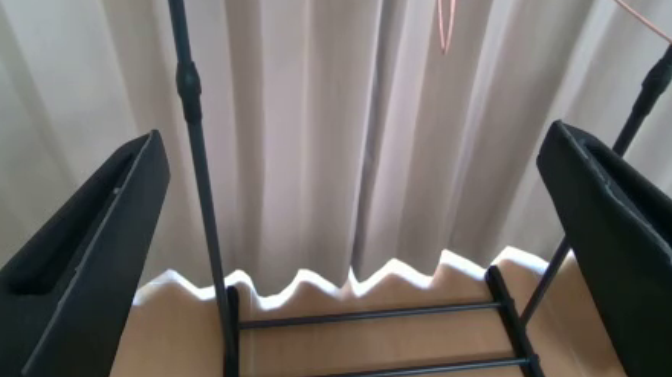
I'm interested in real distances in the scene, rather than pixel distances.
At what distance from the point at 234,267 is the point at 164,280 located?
217 mm

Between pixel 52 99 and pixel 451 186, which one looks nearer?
pixel 52 99

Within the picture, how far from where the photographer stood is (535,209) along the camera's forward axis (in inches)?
56.10

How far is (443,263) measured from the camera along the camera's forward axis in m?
1.554

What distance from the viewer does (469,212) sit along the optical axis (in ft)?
4.560

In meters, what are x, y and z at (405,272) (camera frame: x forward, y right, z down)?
(1.505, 0.206, 0.249)

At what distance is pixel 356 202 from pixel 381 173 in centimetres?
10.4

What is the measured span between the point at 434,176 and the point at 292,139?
0.359 metres

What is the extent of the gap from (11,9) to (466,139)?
90.7cm

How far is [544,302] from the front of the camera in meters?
1.473

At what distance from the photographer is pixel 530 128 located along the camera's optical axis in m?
1.129

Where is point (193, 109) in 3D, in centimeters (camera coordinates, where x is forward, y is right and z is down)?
(72.3, -21.0, -11.7)

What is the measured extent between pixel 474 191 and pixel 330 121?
49.3 centimetres

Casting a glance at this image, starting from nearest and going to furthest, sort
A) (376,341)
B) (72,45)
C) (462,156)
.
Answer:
(72,45)
(462,156)
(376,341)

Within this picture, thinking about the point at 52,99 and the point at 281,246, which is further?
the point at 281,246

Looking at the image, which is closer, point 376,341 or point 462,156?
point 462,156

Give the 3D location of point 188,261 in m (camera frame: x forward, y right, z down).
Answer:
(1.347, -0.399, 0.198)

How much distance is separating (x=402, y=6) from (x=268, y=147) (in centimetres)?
38.8

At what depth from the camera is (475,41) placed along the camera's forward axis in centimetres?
92.7

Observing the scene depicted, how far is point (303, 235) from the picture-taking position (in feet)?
4.413

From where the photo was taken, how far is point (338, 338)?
1.358 m

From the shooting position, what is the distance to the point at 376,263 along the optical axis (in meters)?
1.423

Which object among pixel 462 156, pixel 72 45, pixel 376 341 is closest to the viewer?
pixel 72 45
